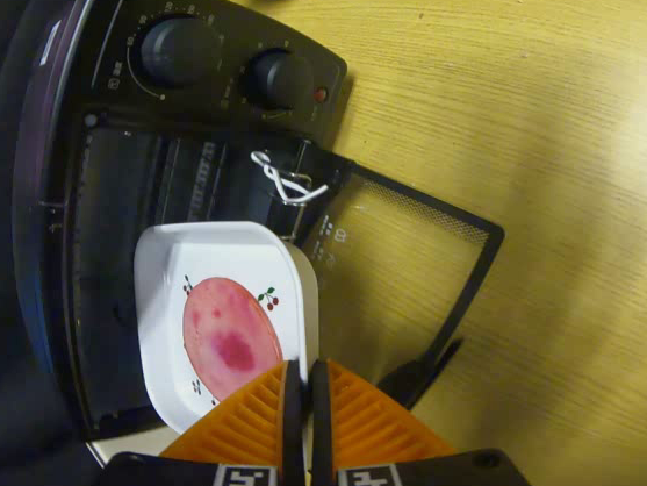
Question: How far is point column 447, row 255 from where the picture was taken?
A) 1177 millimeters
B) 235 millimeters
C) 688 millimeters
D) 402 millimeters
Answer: B

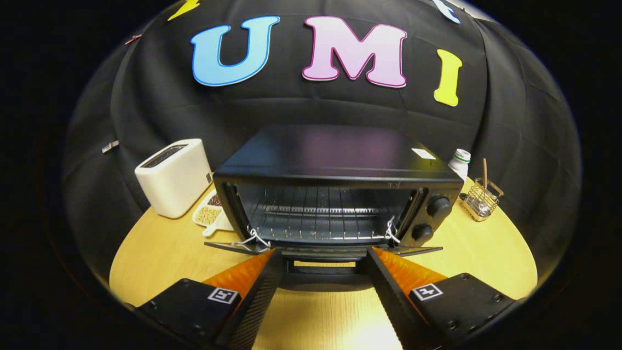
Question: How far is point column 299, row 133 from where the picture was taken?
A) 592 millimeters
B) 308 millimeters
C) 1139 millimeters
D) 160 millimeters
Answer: B

